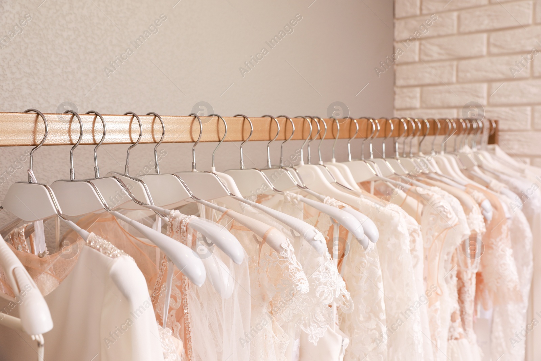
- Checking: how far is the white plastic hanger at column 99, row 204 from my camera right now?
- about 68 centimetres
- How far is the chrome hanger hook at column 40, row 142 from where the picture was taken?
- about 64 centimetres
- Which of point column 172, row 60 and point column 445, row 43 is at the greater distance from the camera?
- point column 445, row 43
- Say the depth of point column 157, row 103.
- about 120 centimetres
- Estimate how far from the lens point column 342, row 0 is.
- about 173 centimetres
